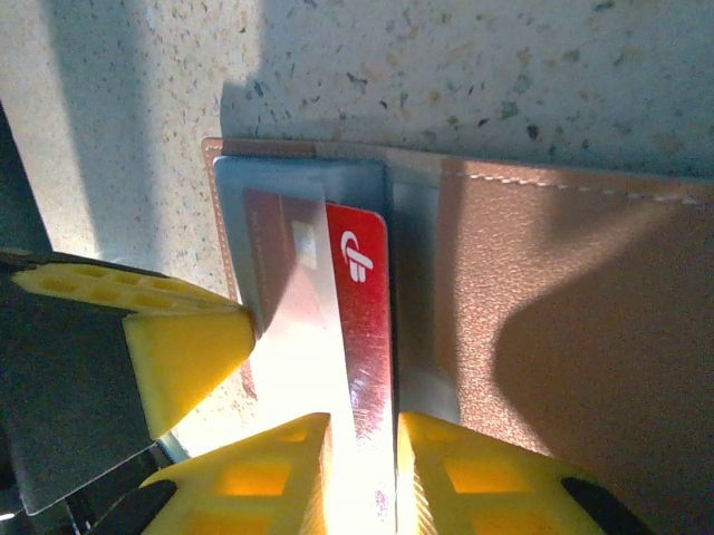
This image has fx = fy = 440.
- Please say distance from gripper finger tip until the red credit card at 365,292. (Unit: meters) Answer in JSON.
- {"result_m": 0.030}
